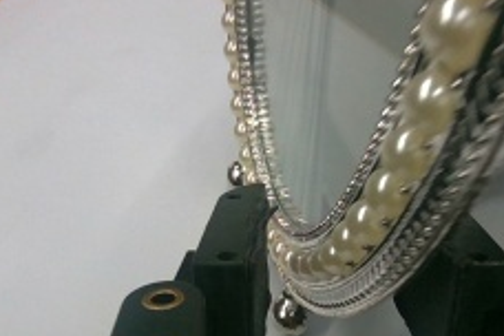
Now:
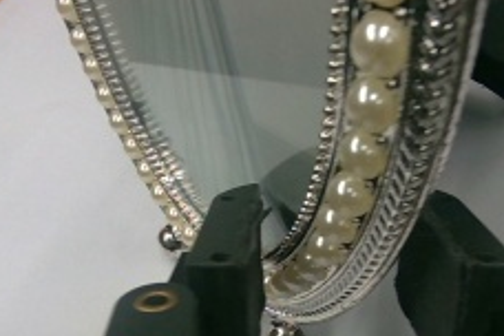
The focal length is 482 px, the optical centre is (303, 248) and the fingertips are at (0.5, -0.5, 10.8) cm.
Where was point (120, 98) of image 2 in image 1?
[240, 30]
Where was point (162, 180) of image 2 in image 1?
[247, 120]
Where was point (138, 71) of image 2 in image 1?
[265, 9]
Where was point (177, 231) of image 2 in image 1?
[244, 172]
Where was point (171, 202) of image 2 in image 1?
[247, 143]
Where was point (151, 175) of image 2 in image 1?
[241, 112]
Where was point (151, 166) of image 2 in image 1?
[243, 104]
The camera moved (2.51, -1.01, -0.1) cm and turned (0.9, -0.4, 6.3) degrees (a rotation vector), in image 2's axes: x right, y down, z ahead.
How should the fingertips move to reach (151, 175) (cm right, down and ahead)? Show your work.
Match in image 1: (241, 112)
Lens distortion: small
Without the rotation = (241, 112) rotated by (-0.9, 0.4, -6.3) degrees = (231, 128)
Shift in x = 231 - 151 = 80 px
Pixels from centre = 231 - 303 = -72 px
Depth = (focal length * move right - pixels from centre * move ahead) / shift = (482 * 2.51 - (-72) * (-0.1)) / 80 = (1209.82 - 7.2) / 80 = 1202.62 / 80 = 15.0 cm
Right of the camera = (x - centre x) * depth / focal length = (151 - 303) * 15.0 / 482 = -4.7 cm
Down from the camera = (y - centre y) * depth / focal length = (175 - 248) * 15.0 / 482 = -2.3 cm
Offset = (right, down, depth) - fingertips = (-4.7, -2.3, 15.0) - (0.5, -0.5, 10.8) = (-5.2, -1.8, 4.2) cm
Would closing now pinch that exact spot? no
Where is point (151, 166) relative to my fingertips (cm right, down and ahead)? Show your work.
Match in image 1: (243, 104)
Lens distortion: small
Without the rotation = (243, 104) rotated by (-0.9, 0.4, -6.3) degrees = (232, 120)
Shift in x = 232 - 151 = 81 px
Pixels from centre = 232 - 303 = -71 px
Depth = (focal length * move right - pixels from centre * move ahead) / shift = (482 * 2.51 - (-71) * (-0.1)) / 81 = (1209.82 - 7.1) / 81 = 1202.72 / 81 = 14.8 cm
Right of the camera = (x - centre x) * depth / focal length = (151 - 303) * 14.8 / 482 = -4.7 cm
Down from the camera = (y - centre y) * depth / focal length = (166 - 248) * 14.8 / 482 = -2.5 cm
Offset = (right, down, depth) - fingertips = (-4.7, -2.5, 14.8) - (0.5, -0.5, 10.8) = (-5.2, -2.0, 4.0) cm
Would closing now pinch that exact spot? no
